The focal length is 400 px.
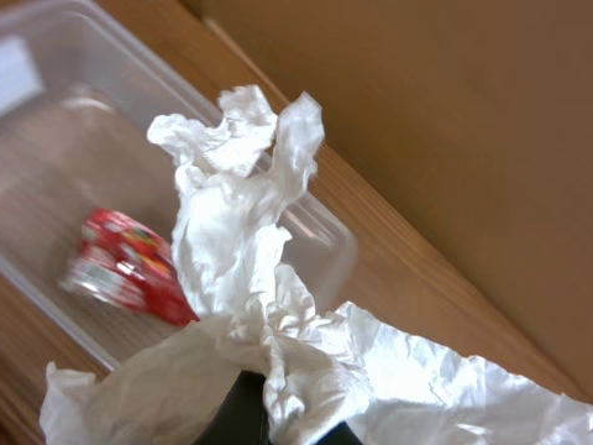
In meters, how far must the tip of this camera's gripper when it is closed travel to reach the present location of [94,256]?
0.270

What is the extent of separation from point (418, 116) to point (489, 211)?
11.1 centimetres

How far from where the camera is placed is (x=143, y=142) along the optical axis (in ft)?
1.301

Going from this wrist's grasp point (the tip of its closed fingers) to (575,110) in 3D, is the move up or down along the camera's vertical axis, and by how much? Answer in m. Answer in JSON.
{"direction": "up", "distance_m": 0.110}

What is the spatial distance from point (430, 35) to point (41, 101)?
0.353 metres

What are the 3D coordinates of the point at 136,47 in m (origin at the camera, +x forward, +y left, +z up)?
(0.325, 0.132, 0.144)

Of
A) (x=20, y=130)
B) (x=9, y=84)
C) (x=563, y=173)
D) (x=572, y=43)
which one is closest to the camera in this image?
(x=572, y=43)

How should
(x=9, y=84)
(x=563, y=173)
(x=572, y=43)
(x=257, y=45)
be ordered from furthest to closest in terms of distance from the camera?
(x=257, y=45)
(x=9, y=84)
(x=563, y=173)
(x=572, y=43)

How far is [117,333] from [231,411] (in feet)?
1.010

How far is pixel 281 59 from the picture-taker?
17.11 inches

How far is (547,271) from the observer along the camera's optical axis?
0.380m

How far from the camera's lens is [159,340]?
1.109 feet

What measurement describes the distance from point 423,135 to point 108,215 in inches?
11.33

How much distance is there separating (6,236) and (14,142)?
3.58 inches

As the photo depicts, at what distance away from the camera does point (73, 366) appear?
31.1 centimetres

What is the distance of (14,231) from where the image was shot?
1.083 feet

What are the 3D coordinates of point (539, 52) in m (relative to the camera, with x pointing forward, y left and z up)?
(0.270, -0.160, 0.113)

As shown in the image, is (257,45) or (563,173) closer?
(563,173)

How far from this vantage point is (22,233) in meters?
0.332

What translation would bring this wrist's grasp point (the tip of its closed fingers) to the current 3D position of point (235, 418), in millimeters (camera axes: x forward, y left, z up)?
(-34, 5, 4)

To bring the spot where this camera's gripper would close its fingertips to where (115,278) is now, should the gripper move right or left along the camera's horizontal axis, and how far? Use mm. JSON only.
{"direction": "left", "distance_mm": 140}

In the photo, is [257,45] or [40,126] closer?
[40,126]

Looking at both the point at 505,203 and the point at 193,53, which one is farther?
the point at 193,53

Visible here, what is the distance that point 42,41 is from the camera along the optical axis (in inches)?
13.06

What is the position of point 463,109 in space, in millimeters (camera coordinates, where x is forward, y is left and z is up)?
(330, -135, 92)

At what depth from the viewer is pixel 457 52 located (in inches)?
11.95

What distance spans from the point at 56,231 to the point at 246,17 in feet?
0.946
